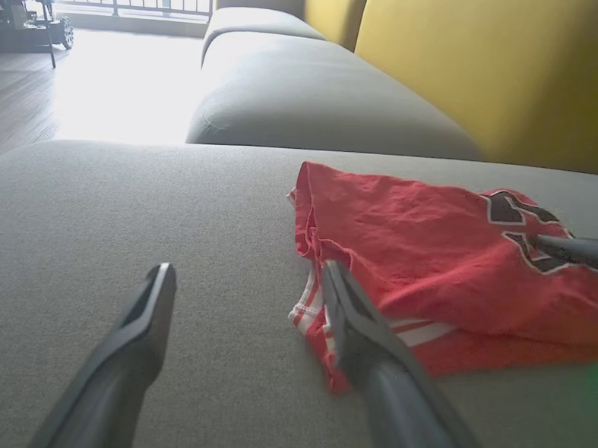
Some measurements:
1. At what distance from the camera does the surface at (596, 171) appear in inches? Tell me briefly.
About 28.5 inches.
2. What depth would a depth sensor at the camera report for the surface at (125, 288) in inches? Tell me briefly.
The surface at (125, 288) sits about 9.5 inches away.
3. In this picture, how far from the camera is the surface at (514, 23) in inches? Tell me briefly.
28.1 inches or so.
